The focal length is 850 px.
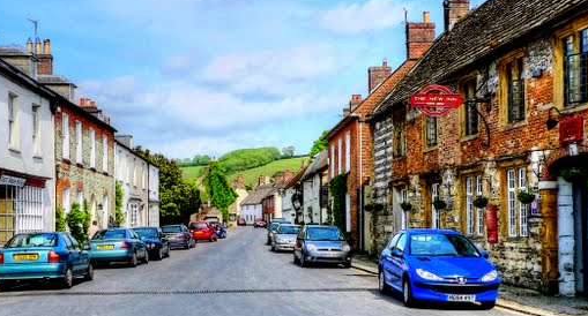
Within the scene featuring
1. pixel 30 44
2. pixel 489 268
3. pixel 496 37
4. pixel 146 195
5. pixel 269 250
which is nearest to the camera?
pixel 489 268

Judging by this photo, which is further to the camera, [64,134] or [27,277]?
[64,134]

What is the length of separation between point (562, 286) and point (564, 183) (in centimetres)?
234

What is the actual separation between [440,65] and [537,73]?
9.03 metres

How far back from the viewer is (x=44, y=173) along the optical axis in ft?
106

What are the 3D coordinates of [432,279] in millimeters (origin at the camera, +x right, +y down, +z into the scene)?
(2681, 2371, 16829)

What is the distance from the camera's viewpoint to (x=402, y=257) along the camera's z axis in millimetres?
18044

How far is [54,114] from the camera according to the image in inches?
1328

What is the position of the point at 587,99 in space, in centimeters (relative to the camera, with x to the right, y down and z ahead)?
(623, -125, 1863)

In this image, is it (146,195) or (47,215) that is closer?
(47,215)

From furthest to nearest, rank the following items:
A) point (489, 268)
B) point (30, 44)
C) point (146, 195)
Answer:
point (146, 195)
point (30, 44)
point (489, 268)

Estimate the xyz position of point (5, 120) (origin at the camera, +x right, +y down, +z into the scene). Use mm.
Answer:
(-9694, -1258, 27779)

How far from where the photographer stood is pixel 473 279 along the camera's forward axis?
668 inches

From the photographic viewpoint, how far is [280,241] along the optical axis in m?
43.9

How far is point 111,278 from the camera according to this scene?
980 inches

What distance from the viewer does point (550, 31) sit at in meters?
19.9

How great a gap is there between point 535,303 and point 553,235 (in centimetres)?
253

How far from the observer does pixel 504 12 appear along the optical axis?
25568mm

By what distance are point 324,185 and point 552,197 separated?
124 feet

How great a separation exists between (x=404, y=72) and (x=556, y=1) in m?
21.9

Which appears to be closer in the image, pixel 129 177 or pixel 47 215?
pixel 47 215

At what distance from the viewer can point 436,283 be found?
55.3ft

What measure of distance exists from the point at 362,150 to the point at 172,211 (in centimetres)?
3756
